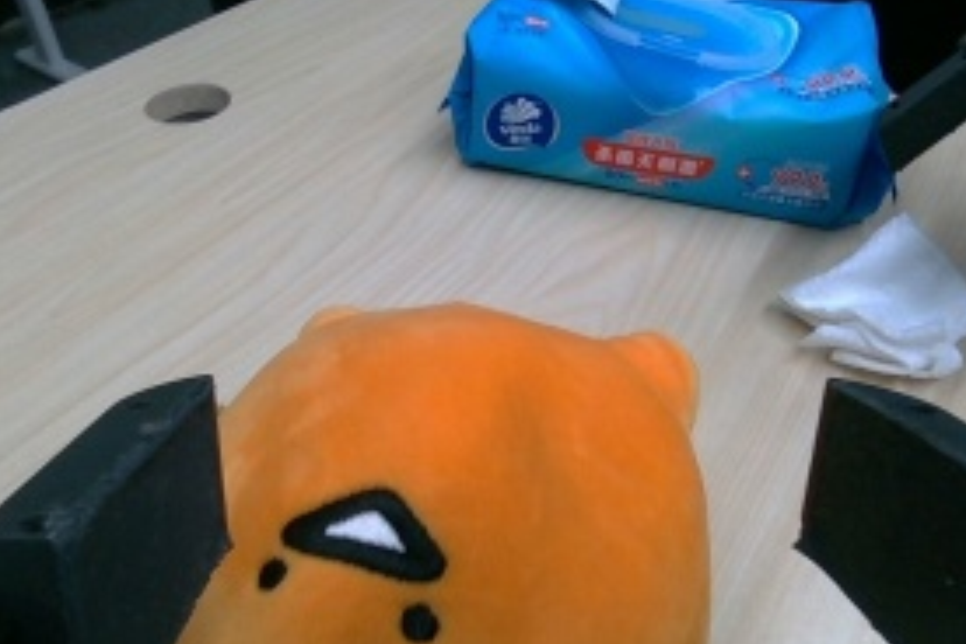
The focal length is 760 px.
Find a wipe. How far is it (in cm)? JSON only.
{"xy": [887, 299], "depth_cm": 29.0}
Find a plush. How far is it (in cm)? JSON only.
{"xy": [477, 526], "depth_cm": 12.9}
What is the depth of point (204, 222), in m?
0.36
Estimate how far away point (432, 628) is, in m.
0.12
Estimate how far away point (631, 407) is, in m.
0.17
